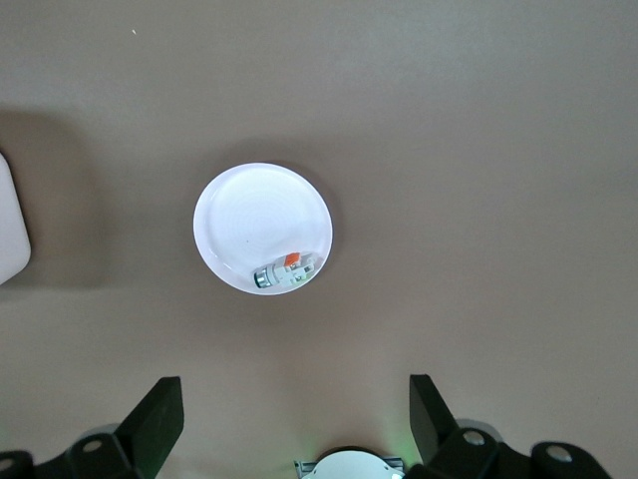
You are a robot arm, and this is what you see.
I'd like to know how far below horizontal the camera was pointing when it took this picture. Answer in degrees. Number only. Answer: 69
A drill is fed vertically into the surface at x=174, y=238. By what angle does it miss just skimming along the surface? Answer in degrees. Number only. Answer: 90
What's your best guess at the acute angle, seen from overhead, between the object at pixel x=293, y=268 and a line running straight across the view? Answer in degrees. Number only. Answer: 15
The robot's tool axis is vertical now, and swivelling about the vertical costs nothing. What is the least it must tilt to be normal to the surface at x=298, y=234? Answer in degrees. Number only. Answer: 2
